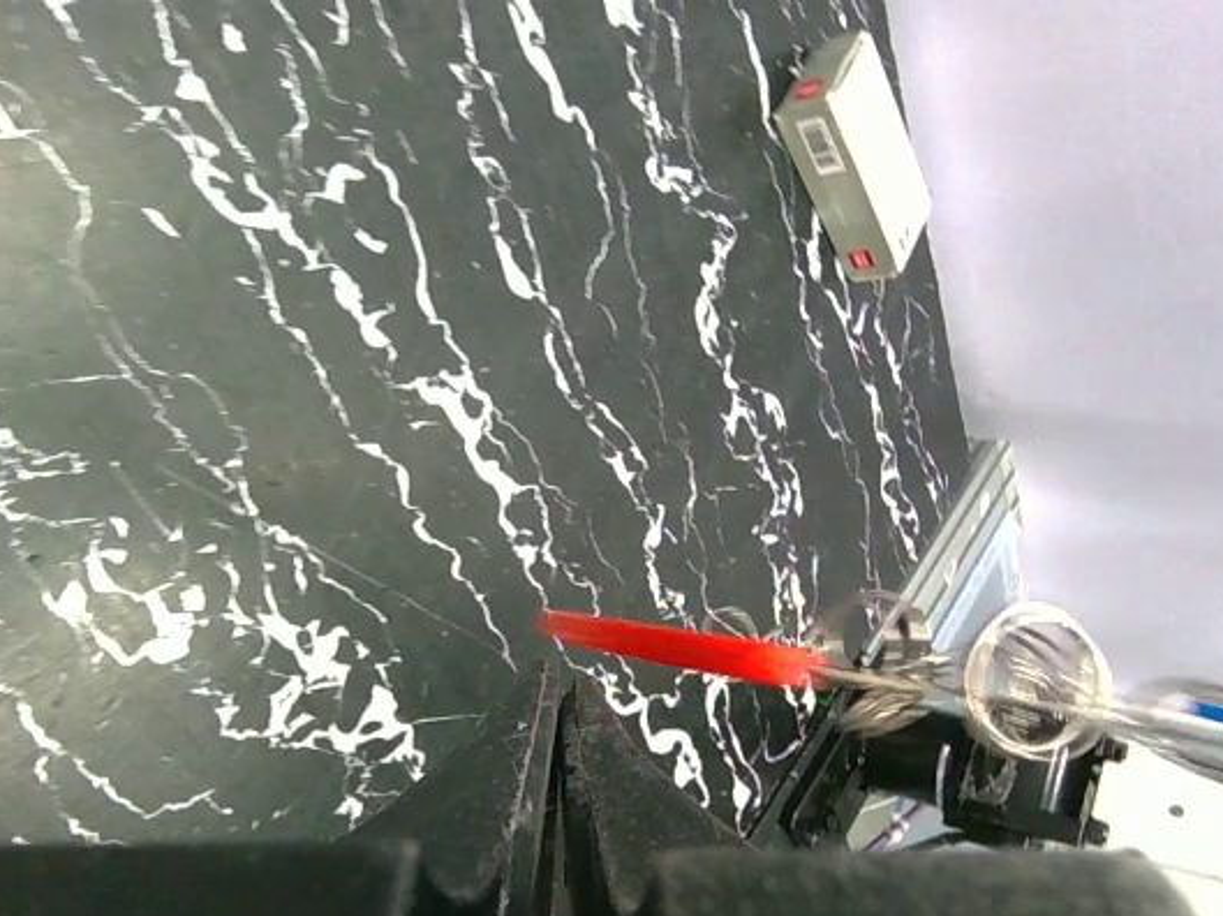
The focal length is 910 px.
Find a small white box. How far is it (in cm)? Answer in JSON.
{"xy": [856, 151], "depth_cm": 45.7}
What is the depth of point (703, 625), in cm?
46.5
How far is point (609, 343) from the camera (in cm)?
38.9
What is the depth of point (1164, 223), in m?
0.550
